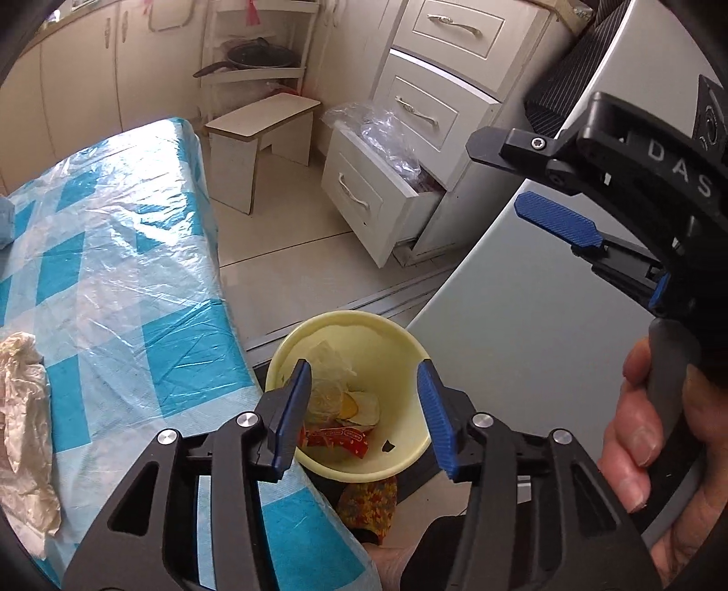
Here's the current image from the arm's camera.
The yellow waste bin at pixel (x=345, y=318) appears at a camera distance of 372 millimeters.
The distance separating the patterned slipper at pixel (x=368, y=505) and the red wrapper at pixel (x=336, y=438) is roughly 135 millimeters.
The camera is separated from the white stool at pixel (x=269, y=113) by 639 millimeters.
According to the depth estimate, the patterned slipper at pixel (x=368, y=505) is 379 millimeters from the camera.
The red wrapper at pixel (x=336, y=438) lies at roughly 431 millimeters from the camera.
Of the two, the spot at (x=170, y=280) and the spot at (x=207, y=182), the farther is the spot at (x=207, y=182).
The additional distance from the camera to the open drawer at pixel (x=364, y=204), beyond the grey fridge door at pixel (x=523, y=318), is 278 millimeters.
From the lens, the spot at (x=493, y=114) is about 377 millimeters away.
